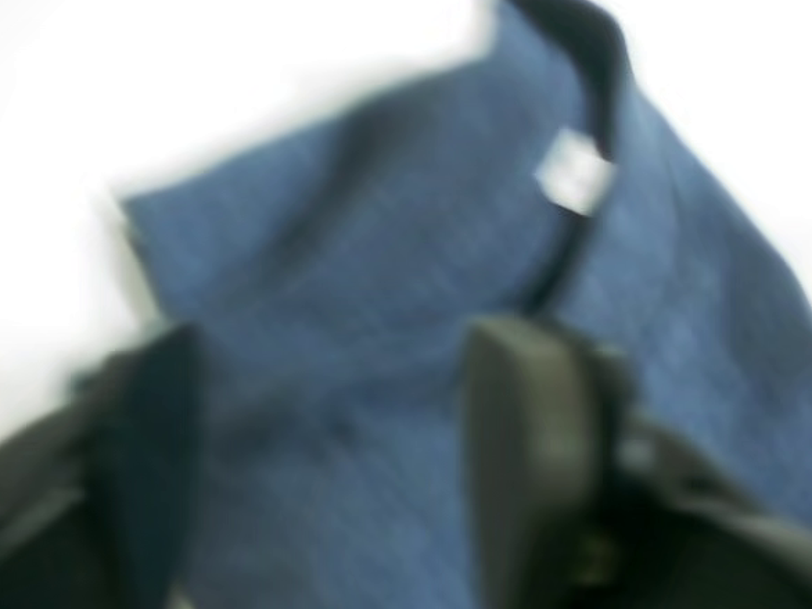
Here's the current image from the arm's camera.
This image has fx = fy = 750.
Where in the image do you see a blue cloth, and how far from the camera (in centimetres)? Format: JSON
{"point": [420, 322], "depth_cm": 20.2}
